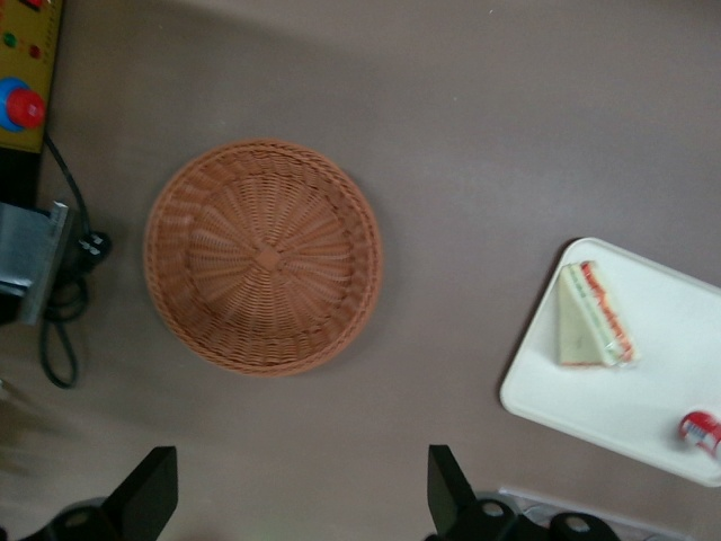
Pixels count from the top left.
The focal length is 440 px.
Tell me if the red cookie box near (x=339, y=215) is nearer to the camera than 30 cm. Not in the image.
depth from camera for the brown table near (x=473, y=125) Roughly 55.8 cm.
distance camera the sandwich Roughly 57.1 cm.
